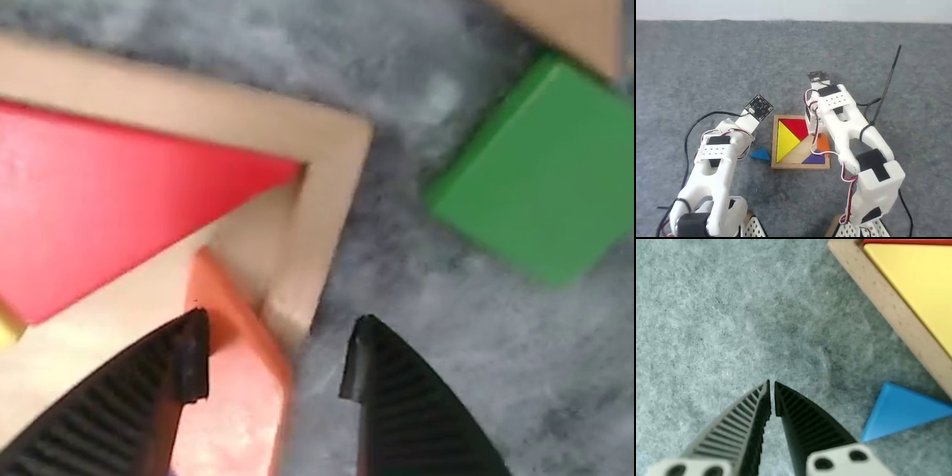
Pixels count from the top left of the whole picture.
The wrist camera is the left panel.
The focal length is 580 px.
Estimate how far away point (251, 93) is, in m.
0.108
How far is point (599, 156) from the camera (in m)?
0.107
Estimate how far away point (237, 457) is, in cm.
13.7
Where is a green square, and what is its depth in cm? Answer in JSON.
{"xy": [552, 177], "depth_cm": 10.9}
